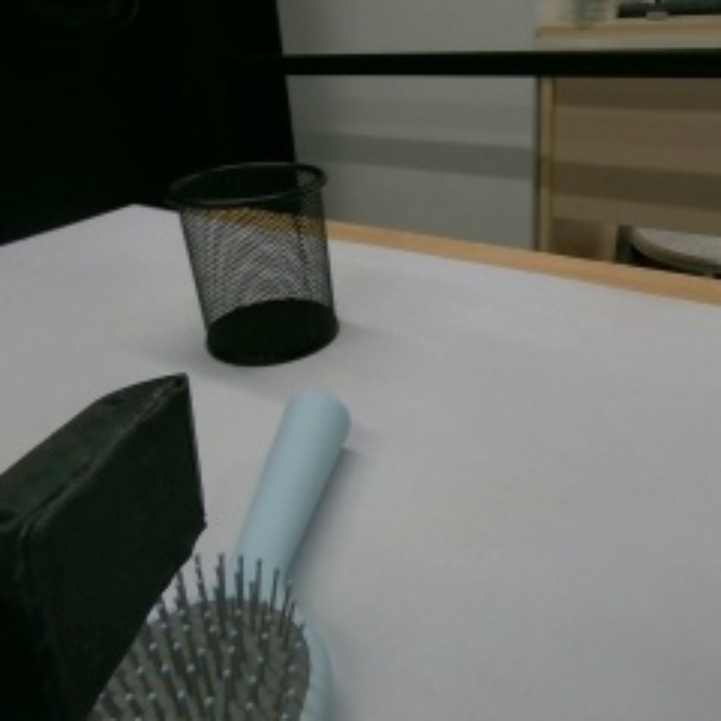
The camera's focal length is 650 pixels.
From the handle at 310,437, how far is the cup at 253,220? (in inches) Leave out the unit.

5.2

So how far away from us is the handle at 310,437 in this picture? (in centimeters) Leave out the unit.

27.1

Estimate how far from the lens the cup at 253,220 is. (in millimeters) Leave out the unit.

338

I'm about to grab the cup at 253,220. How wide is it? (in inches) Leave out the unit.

2.9

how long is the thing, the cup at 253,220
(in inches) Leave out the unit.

4.8

